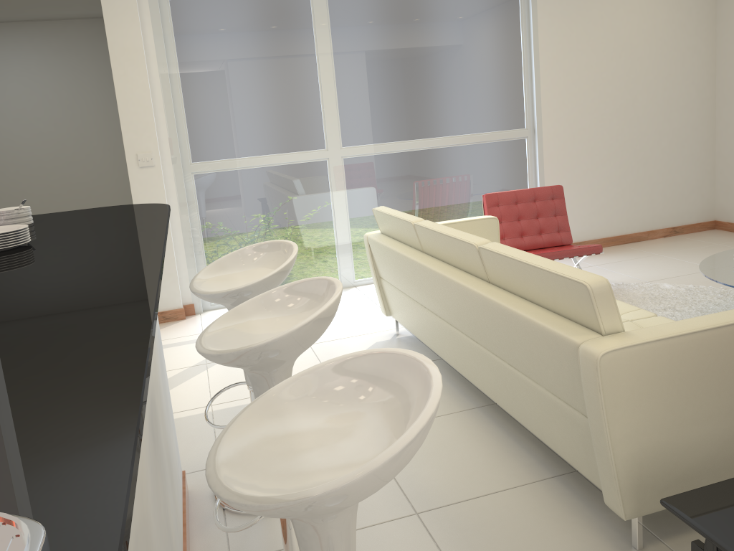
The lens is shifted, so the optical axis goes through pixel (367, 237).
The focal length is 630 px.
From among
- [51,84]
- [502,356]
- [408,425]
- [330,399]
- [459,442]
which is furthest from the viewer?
[51,84]

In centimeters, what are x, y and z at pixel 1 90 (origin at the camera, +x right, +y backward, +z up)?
(-482, -837, 194)

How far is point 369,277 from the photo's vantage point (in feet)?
19.3

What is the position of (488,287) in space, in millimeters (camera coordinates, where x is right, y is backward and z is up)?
(513, -2677, -208)

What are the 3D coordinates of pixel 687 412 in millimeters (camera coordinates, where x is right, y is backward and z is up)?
(1015, -2013, -554)

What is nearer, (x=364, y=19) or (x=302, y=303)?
(x=302, y=303)

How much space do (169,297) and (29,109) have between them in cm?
487

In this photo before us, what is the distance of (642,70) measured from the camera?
6314 millimetres

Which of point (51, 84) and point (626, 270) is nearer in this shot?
point (626, 270)

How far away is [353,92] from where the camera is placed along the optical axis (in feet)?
18.4

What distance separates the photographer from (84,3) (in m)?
7.69

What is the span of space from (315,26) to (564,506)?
4.31m

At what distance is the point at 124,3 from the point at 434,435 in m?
3.94

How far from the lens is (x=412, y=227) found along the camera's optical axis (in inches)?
137

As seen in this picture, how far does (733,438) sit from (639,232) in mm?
4842

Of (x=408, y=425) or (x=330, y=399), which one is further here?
(x=330, y=399)

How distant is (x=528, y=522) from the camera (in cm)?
229

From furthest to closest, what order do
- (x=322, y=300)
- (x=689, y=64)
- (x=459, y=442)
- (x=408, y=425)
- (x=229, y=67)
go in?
1. (x=689, y=64)
2. (x=229, y=67)
3. (x=459, y=442)
4. (x=322, y=300)
5. (x=408, y=425)

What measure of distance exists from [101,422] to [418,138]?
5379mm

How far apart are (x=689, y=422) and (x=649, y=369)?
0.85 feet

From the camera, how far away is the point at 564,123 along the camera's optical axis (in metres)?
6.16

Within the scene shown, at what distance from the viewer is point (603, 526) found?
2.24m

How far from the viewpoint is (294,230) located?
563 centimetres
